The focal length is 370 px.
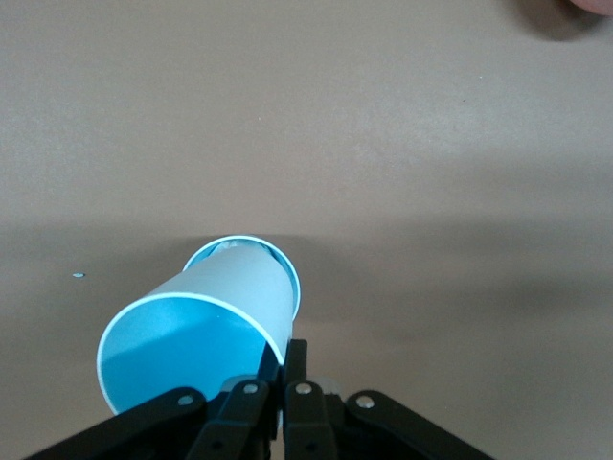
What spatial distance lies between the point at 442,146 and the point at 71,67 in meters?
0.299

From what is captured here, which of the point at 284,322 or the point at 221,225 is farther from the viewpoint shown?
the point at 221,225

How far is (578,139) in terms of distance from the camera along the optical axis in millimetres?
339

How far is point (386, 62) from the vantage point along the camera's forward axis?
0.305 m

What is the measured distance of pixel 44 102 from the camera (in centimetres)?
27.3

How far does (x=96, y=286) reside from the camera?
297 millimetres

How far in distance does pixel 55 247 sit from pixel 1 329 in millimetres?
79

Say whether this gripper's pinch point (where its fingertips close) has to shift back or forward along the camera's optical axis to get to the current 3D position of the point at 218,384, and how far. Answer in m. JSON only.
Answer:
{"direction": "forward", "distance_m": 0.019}

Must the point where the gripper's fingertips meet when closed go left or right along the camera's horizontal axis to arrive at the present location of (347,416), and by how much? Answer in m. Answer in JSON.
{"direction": "right", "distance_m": 0.021}

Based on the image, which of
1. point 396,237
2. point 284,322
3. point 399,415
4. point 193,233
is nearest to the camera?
point 399,415

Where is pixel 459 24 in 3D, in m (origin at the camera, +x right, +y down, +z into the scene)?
(0.126, -0.176, 0.309)

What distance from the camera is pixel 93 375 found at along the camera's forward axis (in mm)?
308

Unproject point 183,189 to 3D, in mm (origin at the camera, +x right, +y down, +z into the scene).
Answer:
(-101, -36, 296)

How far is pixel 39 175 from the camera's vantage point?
280 mm

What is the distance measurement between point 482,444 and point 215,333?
1.054ft

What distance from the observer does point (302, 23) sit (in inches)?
11.46

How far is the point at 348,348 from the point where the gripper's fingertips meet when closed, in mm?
182

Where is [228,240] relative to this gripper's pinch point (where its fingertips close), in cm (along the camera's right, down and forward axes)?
(-5.6, -5.7, 14.2)

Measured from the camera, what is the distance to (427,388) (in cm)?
35.4

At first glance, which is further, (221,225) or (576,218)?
(576,218)

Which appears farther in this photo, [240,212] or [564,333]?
[564,333]

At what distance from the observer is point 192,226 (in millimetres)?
302

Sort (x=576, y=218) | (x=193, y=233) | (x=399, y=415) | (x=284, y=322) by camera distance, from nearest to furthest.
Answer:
(x=399, y=415) < (x=284, y=322) < (x=193, y=233) < (x=576, y=218)

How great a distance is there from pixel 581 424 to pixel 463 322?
18.5 cm

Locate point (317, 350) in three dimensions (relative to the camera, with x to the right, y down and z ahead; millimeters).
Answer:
(7, 104, 332)

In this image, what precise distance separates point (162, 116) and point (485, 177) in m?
0.278

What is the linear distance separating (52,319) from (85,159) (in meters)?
0.132
